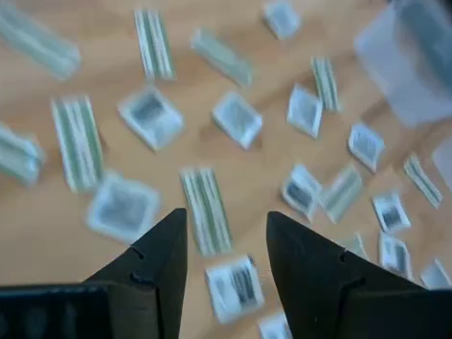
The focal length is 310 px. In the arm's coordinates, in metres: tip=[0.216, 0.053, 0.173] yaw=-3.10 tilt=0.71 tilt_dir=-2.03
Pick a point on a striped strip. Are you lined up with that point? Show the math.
Striped strip: at (205, 207)
Where the gripper would land if lowered straight down: (136, 240)
Error right in the picture ≈ 0.062 m
Error up in the picture ≈ 0.031 m
Picture right, in the arm's axes = (cos(yaw), sin(yaw)) = (cos(-3.10), sin(-3.10)) = (-0.999, -0.042)
Picture up, in the arm's axes = (-sin(yaw), cos(yaw)) = (0.042, -0.999)
Move = error right × picture right + error up × picture up = 0.062 × (-0.999, -0.042) + 0.031 × (0.042, -0.999) = (-0.061, -0.034) m
Goal = tip + move = (0.216, 0.053) + (-0.061, -0.034) = (0.155, 0.019) m
Distance to move = √((-0.061)² + (-0.034)²) = 0.070 m
Lined up (within 0.02 m)? 0.070 ≥ 0.02, so no
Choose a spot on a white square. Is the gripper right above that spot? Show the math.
White square: at (124, 207)
Where the gripper would land if lowered straight down: (136, 240)
Error right in the picture ≈ -0.012 m
Error up in the picture ≈ 0.029 m
Picture right, in the arm's axes = (cos(yaw), sin(yaw)) = (cos(-3.10), sin(-3.10)) = (-0.999, -0.042)
Picture up, in the arm's axes = (-sin(yaw), cos(yaw)) = (0.042, -0.999)
Move = error right × picture right + error up × picture up = -0.012 × (-0.999, -0.042) + 0.029 × (0.042, -0.999) = (0.013, -0.028) m
Goal = tip + move = (0.216, 0.053) + (0.013, -0.028) = (0.229, 0.025) m
Distance to move = √(0.013² + (-0.028)²) = 0.031 m
Lined up (within 0.02 m)? 0.031 ≥ 0.02, so no
